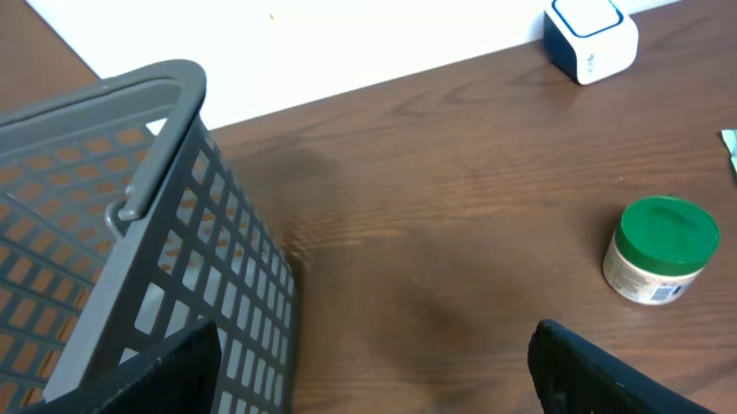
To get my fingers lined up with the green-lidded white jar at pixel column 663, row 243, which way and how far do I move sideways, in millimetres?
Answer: Right by 233 millimetres
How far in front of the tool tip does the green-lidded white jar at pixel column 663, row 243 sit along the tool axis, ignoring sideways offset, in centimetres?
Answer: Approx. 18 centimetres
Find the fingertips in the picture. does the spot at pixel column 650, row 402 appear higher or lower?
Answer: Lower
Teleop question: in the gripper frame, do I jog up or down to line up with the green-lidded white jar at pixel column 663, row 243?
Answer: Down
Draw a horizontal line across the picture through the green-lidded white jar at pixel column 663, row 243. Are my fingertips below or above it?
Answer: Below
